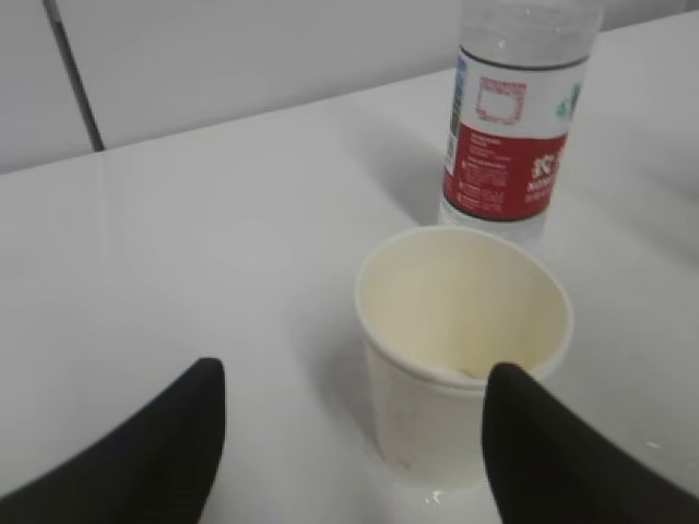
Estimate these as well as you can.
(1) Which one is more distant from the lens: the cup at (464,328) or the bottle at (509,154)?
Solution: The bottle.
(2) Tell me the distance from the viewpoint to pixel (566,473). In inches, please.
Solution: Approx. 3.2 in.
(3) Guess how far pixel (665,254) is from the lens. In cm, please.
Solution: Approx. 31.9 cm.
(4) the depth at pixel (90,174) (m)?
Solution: Approx. 0.412 m.
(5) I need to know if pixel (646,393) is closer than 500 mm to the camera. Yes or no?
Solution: Yes.
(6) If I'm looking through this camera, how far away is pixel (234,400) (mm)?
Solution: Approx. 246 mm.
